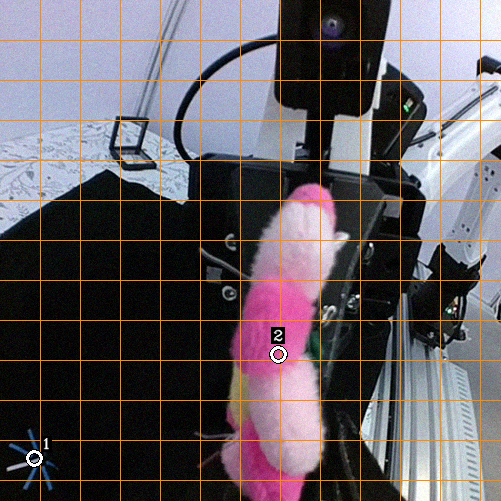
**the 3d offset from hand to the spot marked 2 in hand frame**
0.2 centimeters left, 5.4 centimeters up, 2.6 centimeters back

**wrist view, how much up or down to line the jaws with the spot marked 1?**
12.7 centimeters down

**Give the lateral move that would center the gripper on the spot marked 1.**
18.5 centimeters left

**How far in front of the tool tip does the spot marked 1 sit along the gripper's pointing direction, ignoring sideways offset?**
around 3.4 centimeters

